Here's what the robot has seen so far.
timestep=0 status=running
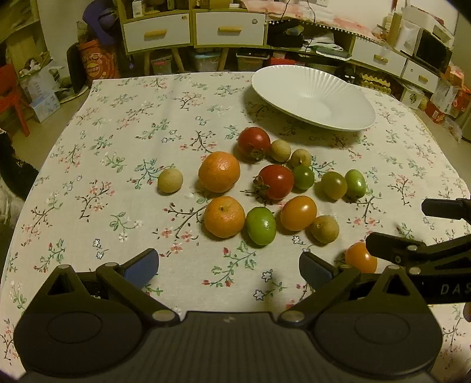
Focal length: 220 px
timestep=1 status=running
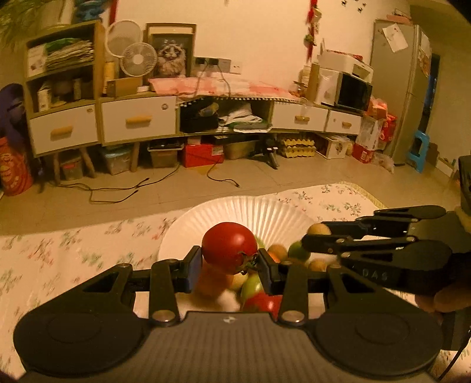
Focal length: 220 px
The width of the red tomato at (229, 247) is 3.5 cm.
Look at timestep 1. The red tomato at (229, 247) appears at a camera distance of 13.9 cm.
